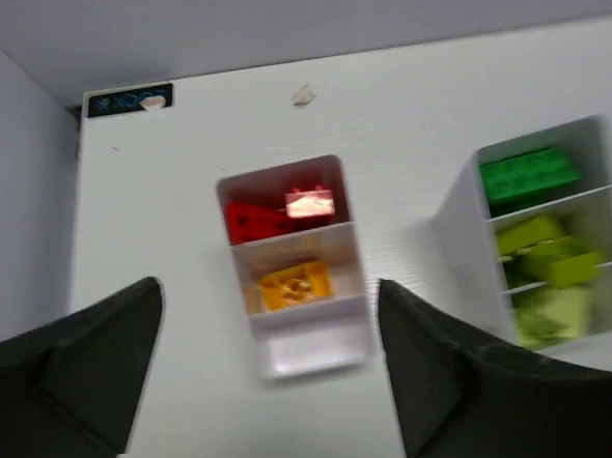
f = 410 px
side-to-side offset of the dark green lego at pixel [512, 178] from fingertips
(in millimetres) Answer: Right by 176 millimetres.
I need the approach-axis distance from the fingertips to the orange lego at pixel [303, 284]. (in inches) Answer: Roughly 4.6 inches.
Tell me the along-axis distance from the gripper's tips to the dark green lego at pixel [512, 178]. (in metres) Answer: Roughly 0.147 metres.
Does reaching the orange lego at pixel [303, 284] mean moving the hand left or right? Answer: Right.
